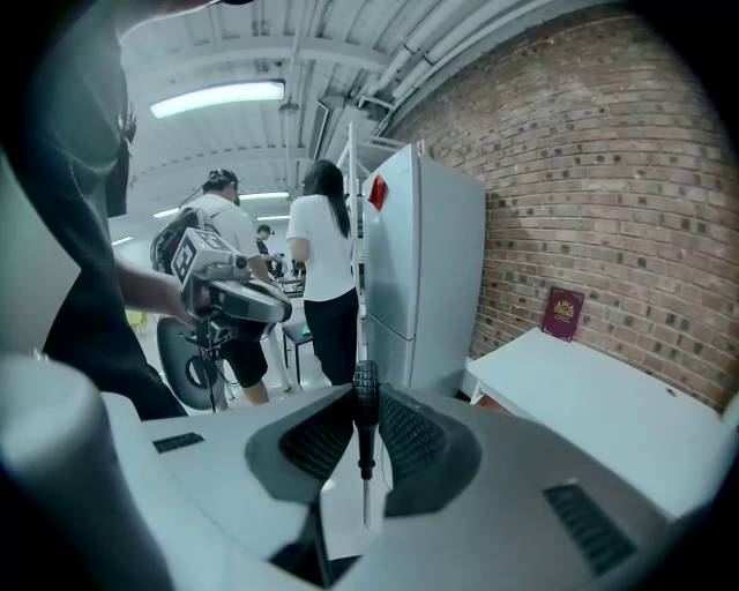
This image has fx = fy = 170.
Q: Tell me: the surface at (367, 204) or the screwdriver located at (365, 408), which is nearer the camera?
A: screwdriver located at (365, 408)
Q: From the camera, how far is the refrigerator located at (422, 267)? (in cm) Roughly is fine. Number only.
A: 71
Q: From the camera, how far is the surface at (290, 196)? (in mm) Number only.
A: 3529
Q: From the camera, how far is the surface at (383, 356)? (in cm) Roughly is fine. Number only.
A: 102
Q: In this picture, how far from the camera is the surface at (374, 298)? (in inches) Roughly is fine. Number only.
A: 40
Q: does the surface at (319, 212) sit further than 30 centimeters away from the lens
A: Yep.
